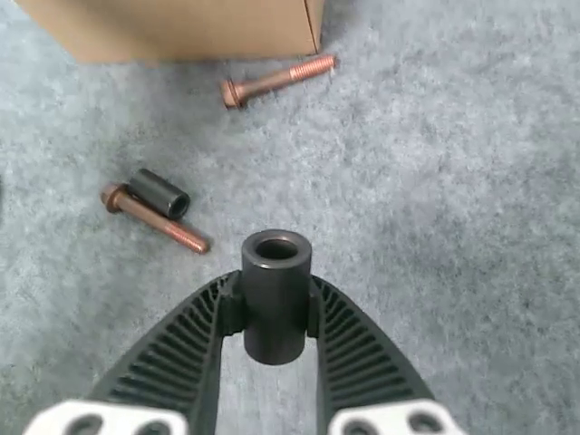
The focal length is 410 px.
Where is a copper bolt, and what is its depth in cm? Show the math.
Pixel: (115, 198)
Edges: (102, 191), (208, 244)
Size in the image = sqrt((208 - 102)^2 + (244 - 191)^2) = 119 px
Actual size ≈ 7.4 cm
Depth = focal length * actual size / size in the image = 410 * 7.4 / 119 = 25.5 cm
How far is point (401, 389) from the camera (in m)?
0.084
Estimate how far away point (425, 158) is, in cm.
23.2
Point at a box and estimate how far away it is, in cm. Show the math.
Pixel: (100, 31)
Edges: (48, 31), (320, 31)
Size in the image = 320 - 48 = 272 px
Actual size ≈ 18.0 cm
Depth = focal length * actual size / size in the image = 410 * 18.0 / 272 = 27.1 cm
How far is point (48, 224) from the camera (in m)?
0.266
